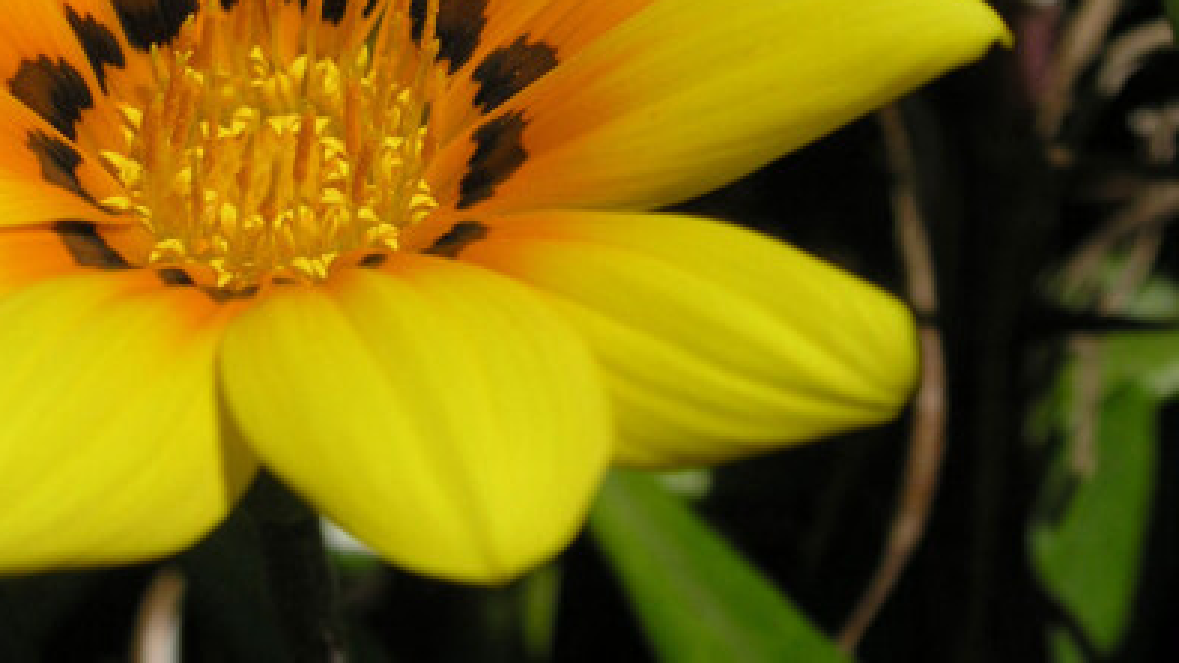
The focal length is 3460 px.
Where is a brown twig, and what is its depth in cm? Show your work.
Position in the image: (926, 398)
Edge pixels: (849, 649), (896, 106)
Size in the image = √((896 - 849)² + (649 - 106)²) = 545 px
Real size ≈ 3.5 cm
Distance = focal length × real size / size in the image = 3460 × 3.5 / 545 = 22.2 cm
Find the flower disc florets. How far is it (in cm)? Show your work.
Position in the image: (279, 132)
Edge pixels: (141, 225), (434, 34)
Size in the image = √((434 - 141)² + (225 - 34)²) = 350 px
Real size ≈ 2.1 cm
Distance = focal length × real size / size in the image = 3460 × 2.1 / 350 = 20.8 cm
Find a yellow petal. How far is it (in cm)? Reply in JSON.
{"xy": [723, 82], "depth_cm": 17.6}
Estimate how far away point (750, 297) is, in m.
0.168
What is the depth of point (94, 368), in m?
0.170
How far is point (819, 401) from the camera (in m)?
0.165
